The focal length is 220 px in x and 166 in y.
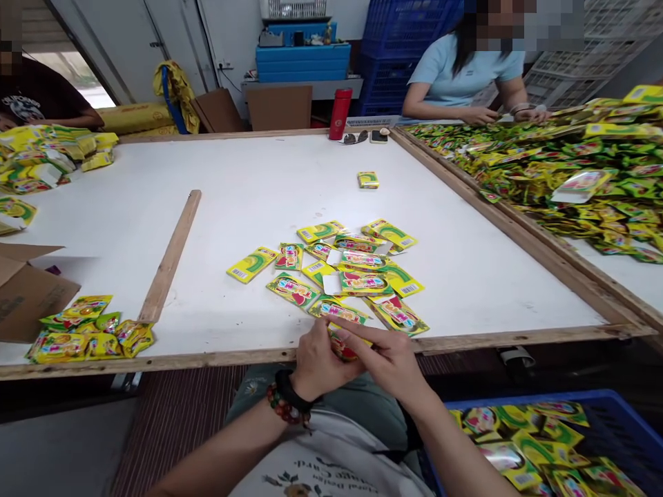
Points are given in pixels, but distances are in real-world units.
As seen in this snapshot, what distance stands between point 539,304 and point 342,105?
1009 millimetres

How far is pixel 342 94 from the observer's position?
84.1 cm

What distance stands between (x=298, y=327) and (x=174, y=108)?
88.20 inches

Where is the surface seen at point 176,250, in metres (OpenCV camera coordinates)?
(-0.363, 0.005, 0.444)

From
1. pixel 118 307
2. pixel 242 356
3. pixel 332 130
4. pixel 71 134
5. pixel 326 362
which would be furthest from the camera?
pixel 332 130

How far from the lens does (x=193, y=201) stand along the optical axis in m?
0.568

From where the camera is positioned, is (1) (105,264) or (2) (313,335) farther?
(1) (105,264)

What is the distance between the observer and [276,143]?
3.015 feet

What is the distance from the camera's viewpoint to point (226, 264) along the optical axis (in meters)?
0.446

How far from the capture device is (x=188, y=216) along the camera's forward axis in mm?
514

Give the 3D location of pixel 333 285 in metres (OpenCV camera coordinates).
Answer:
(0.000, 0.091, 0.409)

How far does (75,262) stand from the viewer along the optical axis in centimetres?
38.0

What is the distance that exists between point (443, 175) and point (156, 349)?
99.3 centimetres

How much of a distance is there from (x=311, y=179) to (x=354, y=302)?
0.573 metres

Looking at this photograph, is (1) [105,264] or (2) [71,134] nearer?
(1) [105,264]

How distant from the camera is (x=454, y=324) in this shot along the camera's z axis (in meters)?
0.457

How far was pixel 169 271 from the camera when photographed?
398 millimetres

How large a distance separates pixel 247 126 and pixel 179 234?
242.4 cm

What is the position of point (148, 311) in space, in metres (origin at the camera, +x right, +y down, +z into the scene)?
(-0.329, 0.152, 0.329)

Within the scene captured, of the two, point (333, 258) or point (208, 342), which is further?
point (333, 258)

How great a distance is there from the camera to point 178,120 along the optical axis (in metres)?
1.492

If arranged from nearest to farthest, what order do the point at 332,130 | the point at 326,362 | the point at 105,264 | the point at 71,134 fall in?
the point at 326,362
the point at 105,264
the point at 71,134
the point at 332,130

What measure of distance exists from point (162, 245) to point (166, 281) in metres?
0.131
